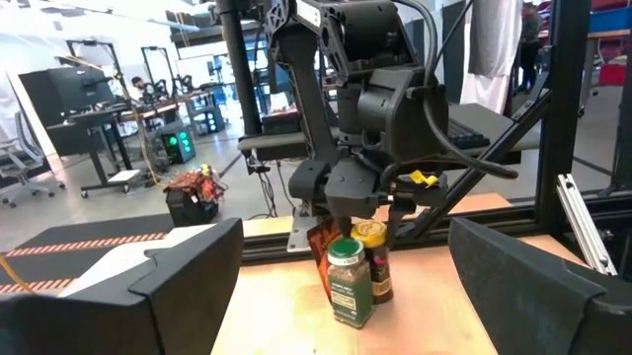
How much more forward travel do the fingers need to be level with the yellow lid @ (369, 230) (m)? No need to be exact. 0.27 m.
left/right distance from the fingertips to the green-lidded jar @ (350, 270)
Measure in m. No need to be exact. Right: 0.03 m.
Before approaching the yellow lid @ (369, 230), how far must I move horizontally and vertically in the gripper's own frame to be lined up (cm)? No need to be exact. Right: 5 cm and down: 14 cm.
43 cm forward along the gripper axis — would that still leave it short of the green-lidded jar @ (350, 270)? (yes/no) No.
